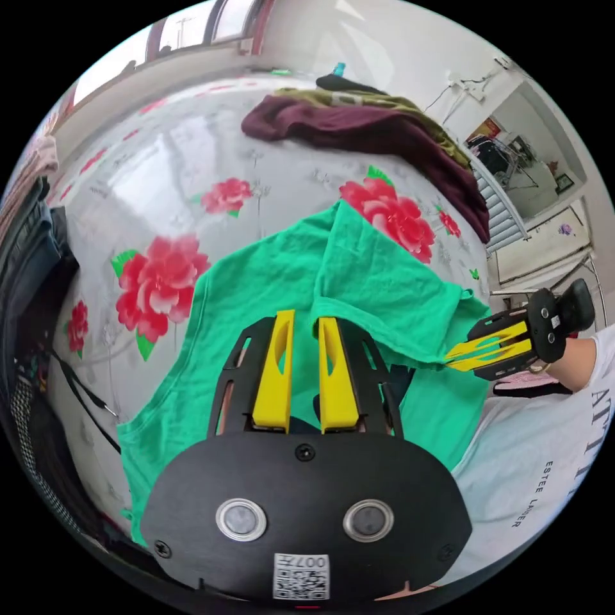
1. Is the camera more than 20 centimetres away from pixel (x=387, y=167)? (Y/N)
Y
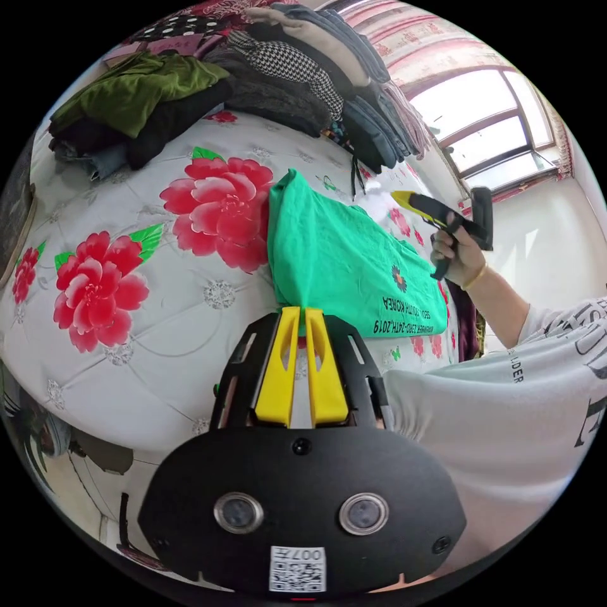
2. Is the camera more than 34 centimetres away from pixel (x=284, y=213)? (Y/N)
N
